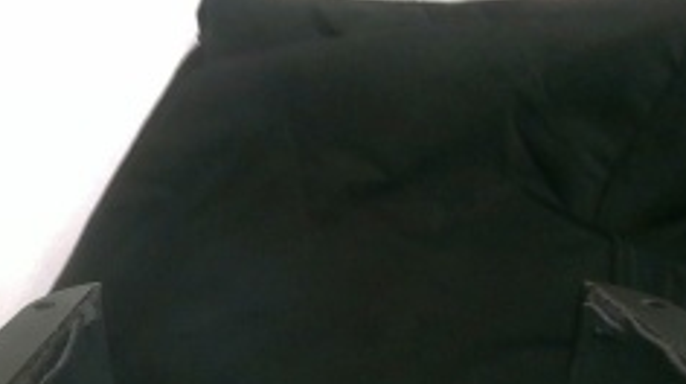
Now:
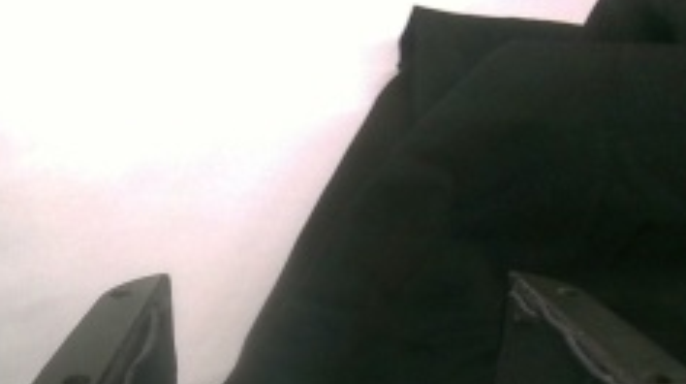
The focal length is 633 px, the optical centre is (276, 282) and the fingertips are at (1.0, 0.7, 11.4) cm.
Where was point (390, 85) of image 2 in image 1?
[193, 57]
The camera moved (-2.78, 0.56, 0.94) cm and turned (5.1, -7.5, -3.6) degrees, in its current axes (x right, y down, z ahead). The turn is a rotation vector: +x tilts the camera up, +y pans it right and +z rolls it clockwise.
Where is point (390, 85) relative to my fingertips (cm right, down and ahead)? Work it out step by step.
Same point in image 1: (193, 57)
Lens distortion: small
Corrected for the turn = (193, 57) rotated by (-5.1, 7.5, 3.6) degrees = (289, 118)
Parallax in x = 289 - 390 = -101 px
Pixels from centre = 289 - 276 = 13 px
Depth = (focal length * move right - pixels from centre * move ahead) / parallax = (633 * (-2.78) - 13 * 0.94) / (-101) = (-1759.74 - 12.22) / (-101) = -1771.96 / (-101) = 17.5 cm
Right of the camera = (x - centre x) * depth / focal length = (390 - 276) * 17.5 / 633 = 3.2 cm
Down from the camera = (y - centre y) * depth / focal length = (85 - 282) * 17.5 / 633 = -5.4 cm
From the fingertips = (right, down, depth) - fingertips = (3.2, -5.4, 17.5) - (1.0, 0.7, 11.4) = (2.2, -6.1, 6.1) cm
Between the fingers? no
